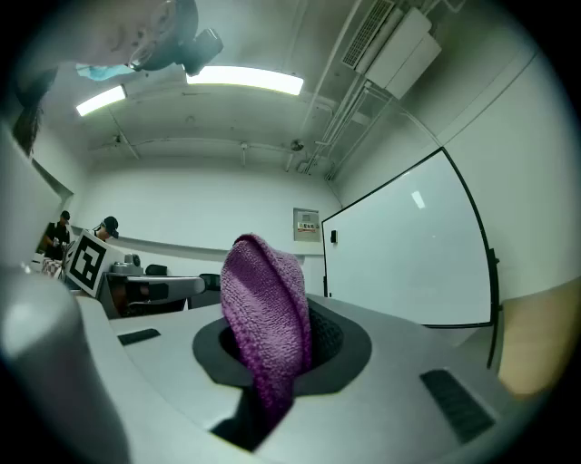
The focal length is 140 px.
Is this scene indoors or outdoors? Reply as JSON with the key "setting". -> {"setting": "indoors"}
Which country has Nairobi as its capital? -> Kenya
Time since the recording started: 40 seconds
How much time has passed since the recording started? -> 40 seconds have passed since the recording started.
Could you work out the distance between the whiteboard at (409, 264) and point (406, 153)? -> 138 centimetres
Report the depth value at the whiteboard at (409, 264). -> 60 centimetres
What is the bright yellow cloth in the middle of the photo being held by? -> The cloth is purple, not yellow.
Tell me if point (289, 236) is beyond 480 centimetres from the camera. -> no
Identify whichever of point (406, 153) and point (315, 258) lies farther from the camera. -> point (315, 258)
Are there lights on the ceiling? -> Yes, there are bright lights on the ceiling.
